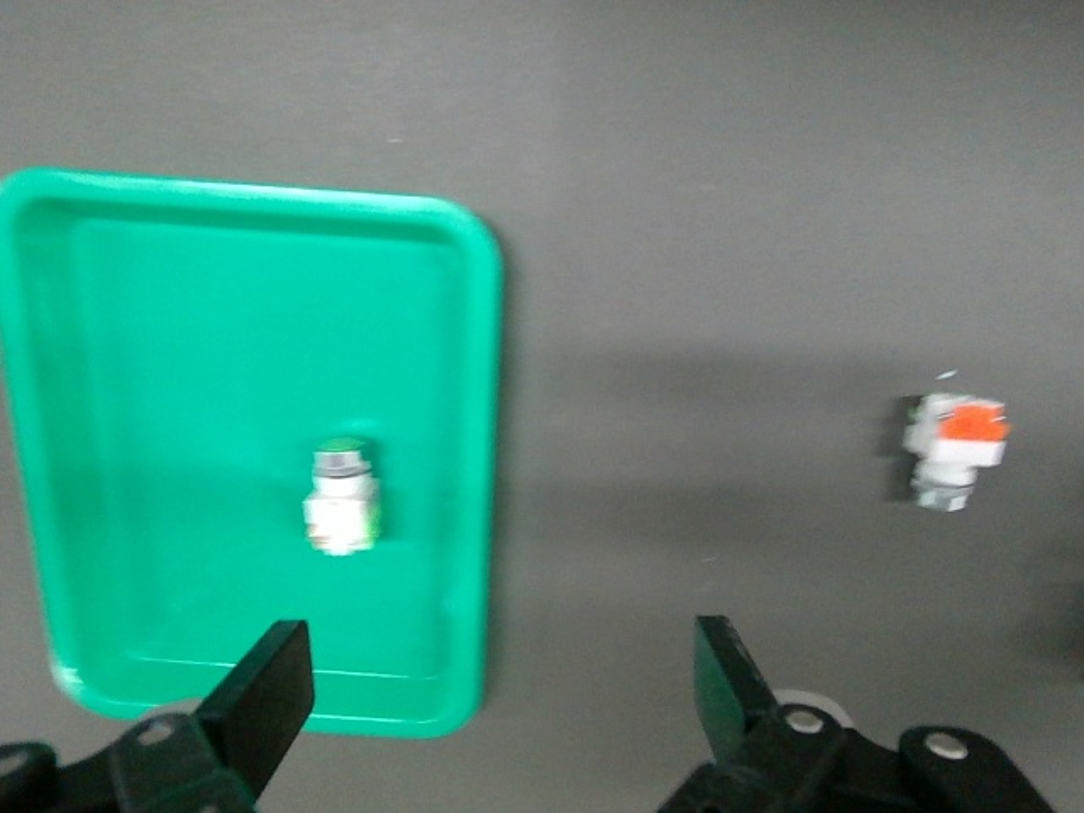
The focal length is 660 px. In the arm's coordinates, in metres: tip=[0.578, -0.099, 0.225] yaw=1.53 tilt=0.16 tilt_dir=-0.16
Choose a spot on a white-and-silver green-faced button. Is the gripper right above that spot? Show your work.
White-and-silver green-faced button: at (341, 498)
Spot straight below the gripper: (536, 424)
Gap right in the image ≈ -0.109 m
Gap up in the image ≈ -0.032 m
Image right, in the arm's axes = (cos(yaw), sin(yaw)) = (cos(1.53), sin(1.53)) = (0.041, 0.999)
Image up, in the arm's axes = (-sin(yaw), cos(yaw)) = (-0.999, 0.041)
Move = gap right × image right + gap up × image up = -0.109 × (0.041, 0.999) + (-0.032) × (-0.999, 0.041) = (0.027, -0.110) m
Goal = tip + move = (0.578, -0.099) + (0.027, -0.110) = (0.605, -0.209) m
Distance to move = √(0.027² + (-0.110)²) = 0.113 m
Lined up (within 0.02 m)? 0.113 ≥ 0.02, so no
